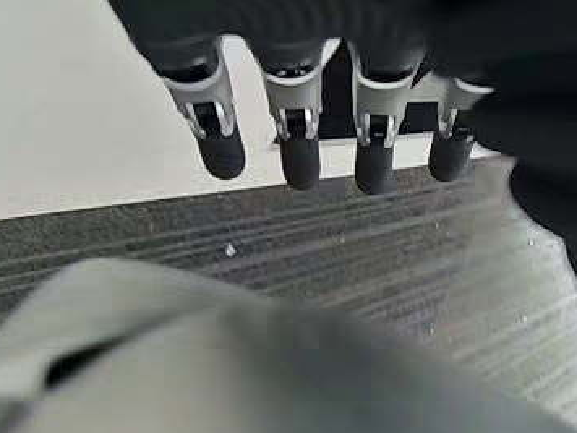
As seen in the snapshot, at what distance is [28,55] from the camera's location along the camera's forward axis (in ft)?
1.353

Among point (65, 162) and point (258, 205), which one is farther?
point (258, 205)

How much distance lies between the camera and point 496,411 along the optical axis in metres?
0.112

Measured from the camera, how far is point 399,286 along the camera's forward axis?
77.1cm

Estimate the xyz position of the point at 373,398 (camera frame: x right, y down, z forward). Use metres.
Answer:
(0.022, 0.050, 0.132)

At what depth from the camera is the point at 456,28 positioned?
6.6cm

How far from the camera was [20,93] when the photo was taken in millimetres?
443

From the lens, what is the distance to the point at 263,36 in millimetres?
93

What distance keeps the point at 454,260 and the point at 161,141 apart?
0.522 metres

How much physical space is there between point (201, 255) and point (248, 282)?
6.7 centimetres

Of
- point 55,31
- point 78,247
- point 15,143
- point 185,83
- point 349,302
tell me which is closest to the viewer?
point 185,83

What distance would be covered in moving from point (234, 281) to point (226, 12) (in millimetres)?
589

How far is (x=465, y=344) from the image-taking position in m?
0.780

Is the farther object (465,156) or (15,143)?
(15,143)

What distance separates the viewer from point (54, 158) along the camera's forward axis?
537mm

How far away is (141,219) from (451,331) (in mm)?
486

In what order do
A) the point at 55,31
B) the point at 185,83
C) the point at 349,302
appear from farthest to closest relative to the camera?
1. the point at 349,302
2. the point at 55,31
3. the point at 185,83

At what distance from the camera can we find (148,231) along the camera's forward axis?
646mm

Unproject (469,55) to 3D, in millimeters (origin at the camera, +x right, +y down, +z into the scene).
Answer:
(23, -21, 67)

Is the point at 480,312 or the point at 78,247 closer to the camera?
the point at 78,247

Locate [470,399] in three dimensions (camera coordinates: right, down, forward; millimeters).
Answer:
(46, 46, 118)

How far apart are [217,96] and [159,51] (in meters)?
0.029

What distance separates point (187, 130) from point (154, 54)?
458 mm
